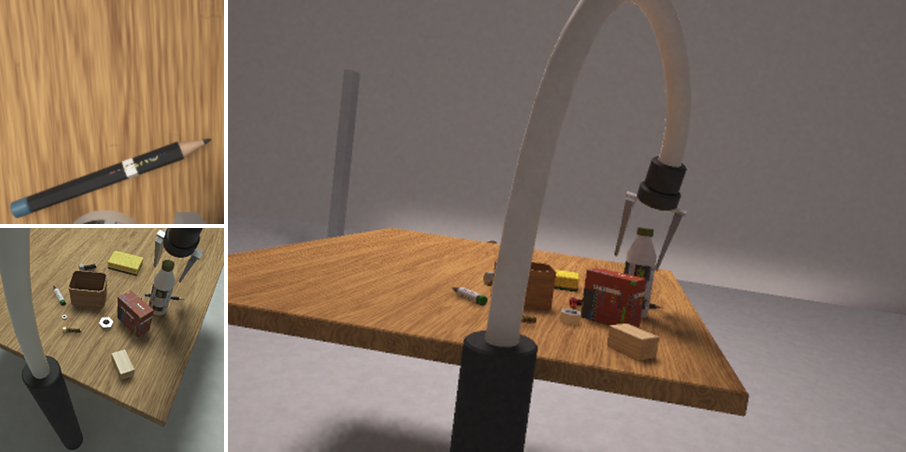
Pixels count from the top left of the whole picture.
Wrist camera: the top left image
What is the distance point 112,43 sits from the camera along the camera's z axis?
191 millimetres

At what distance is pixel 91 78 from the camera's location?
0.193 meters

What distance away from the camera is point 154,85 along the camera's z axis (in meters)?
0.192

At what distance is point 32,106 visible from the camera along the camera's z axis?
0.644 ft

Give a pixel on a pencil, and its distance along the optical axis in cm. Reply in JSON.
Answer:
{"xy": [106, 177], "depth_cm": 18.7}

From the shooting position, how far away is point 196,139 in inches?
7.60

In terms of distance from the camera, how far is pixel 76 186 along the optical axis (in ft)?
0.619

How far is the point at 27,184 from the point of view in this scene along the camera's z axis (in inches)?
7.89
